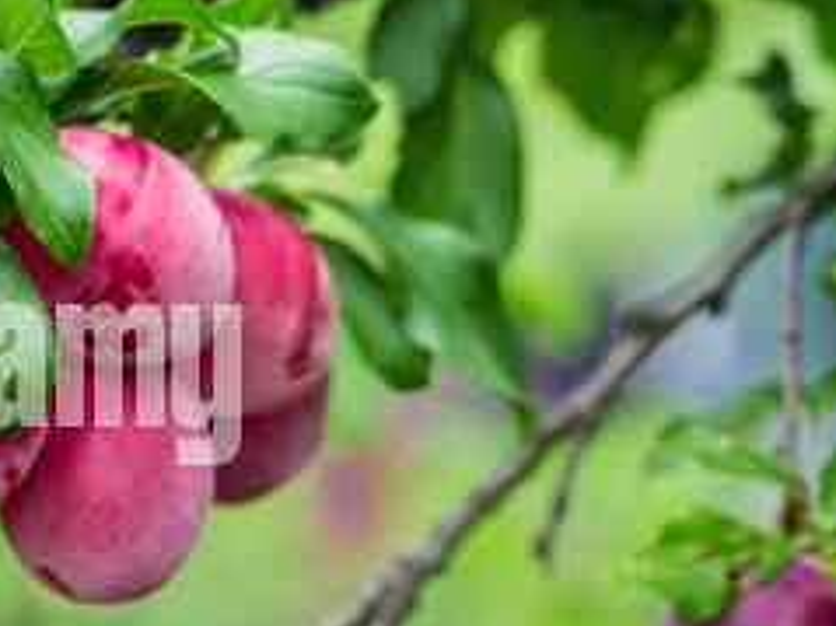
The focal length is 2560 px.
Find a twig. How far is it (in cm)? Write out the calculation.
Location: (792, 375)
Edges: (792, 225), (792, 529)
Apparent span = 529 - 225 = 304 px
Actual span ~ 7.7 cm
Depth = focal length * actual span / apparent span = 2560 * 7.7 / 304 = 64.8 cm
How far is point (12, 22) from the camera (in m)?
0.47
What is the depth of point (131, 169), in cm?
49.6
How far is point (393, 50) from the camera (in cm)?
75.9
